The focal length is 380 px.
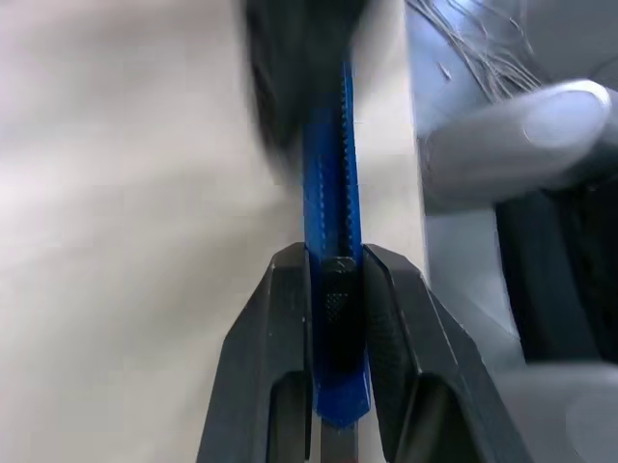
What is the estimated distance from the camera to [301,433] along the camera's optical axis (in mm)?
67

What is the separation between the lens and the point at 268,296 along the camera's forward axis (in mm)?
72

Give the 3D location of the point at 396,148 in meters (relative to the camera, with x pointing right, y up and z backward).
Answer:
(0.030, 0.029, -0.126)

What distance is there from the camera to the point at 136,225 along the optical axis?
0.109 meters

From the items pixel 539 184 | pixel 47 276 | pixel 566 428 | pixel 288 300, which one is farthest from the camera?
pixel 539 184

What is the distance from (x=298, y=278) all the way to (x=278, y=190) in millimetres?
46

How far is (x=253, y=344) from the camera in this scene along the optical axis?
2.53 inches

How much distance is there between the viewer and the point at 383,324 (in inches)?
2.78

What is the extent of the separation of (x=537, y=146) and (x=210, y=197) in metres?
0.289

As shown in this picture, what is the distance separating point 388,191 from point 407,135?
0.95 inches

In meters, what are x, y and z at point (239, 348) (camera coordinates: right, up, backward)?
(-0.011, -0.019, -0.064)

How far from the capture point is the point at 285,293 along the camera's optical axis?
71 mm

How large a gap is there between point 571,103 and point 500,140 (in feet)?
0.180

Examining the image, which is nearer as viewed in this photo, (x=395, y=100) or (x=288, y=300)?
(x=288, y=300)

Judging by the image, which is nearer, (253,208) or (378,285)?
(378,285)

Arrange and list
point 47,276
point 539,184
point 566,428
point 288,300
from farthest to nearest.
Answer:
point 539,184 > point 566,428 > point 47,276 > point 288,300

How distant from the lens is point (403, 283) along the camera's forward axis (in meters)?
0.075

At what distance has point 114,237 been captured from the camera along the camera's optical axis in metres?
0.108

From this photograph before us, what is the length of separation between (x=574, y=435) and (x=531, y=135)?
0.215 meters

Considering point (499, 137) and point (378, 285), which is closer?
point (378, 285)

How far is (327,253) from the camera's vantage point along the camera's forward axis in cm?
9.0

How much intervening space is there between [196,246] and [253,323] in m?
0.047

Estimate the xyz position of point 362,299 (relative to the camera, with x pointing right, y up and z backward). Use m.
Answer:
(0.012, -0.014, -0.084)
